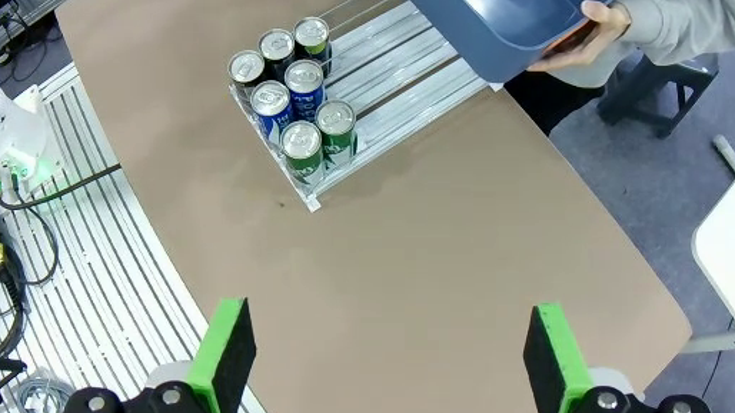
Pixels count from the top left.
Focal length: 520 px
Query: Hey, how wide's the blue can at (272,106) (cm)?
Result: Looks like 4.5 cm.
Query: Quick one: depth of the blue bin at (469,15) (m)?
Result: Roughly 0.529 m from the viewpoint.
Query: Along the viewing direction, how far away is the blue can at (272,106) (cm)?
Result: Roughly 65.5 cm.
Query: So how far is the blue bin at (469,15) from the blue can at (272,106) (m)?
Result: Somewhere around 0.280 m.
